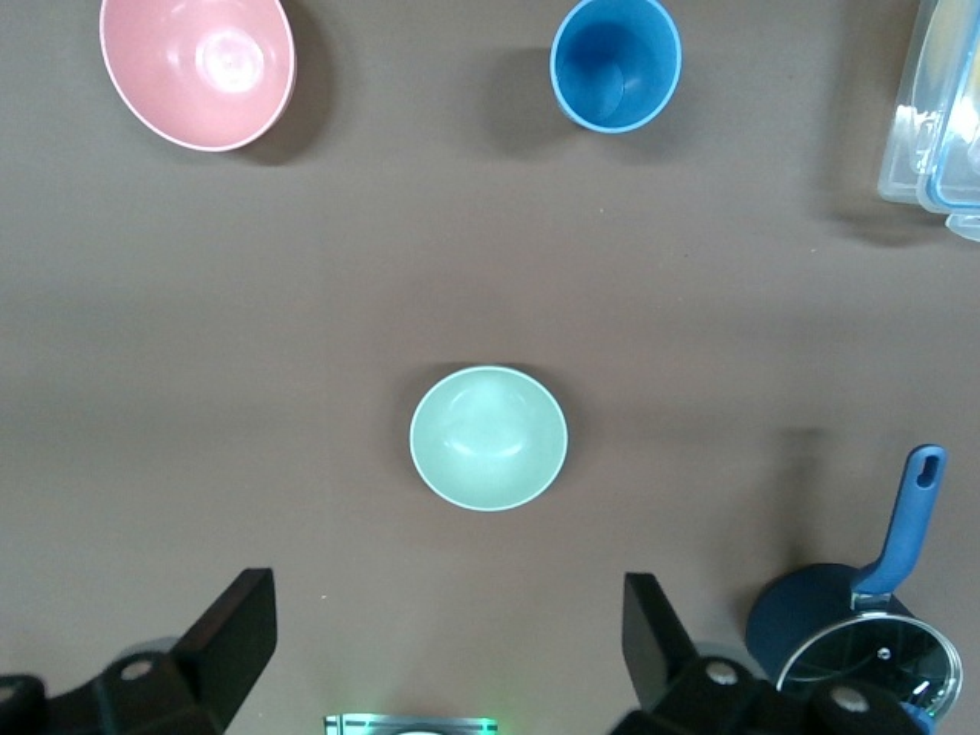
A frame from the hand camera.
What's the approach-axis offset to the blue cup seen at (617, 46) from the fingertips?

31.3 cm

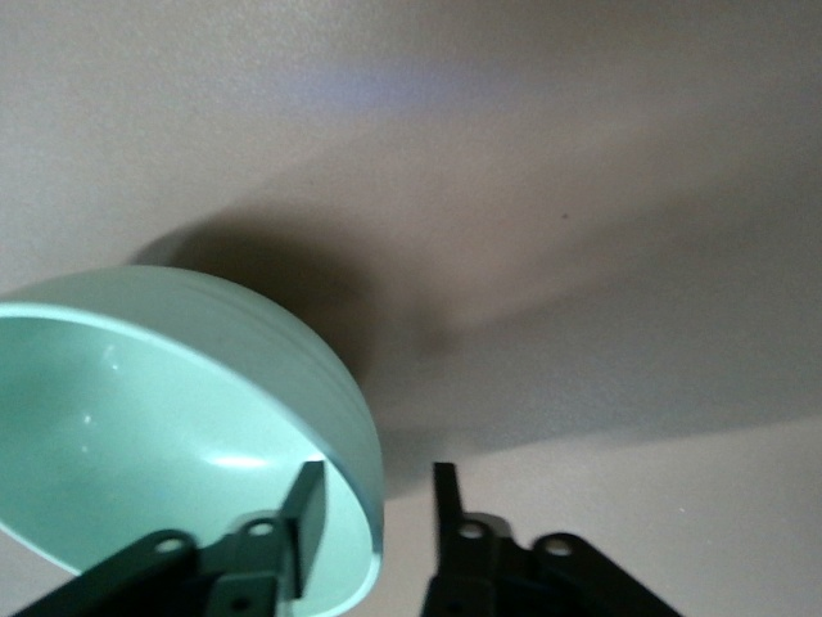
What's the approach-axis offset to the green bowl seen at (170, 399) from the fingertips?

2.5 cm

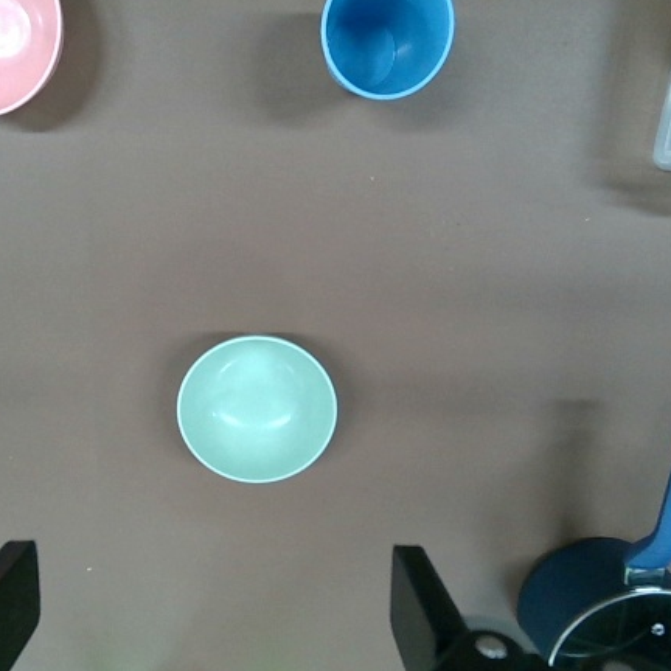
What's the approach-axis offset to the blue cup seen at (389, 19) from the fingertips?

32.3 cm

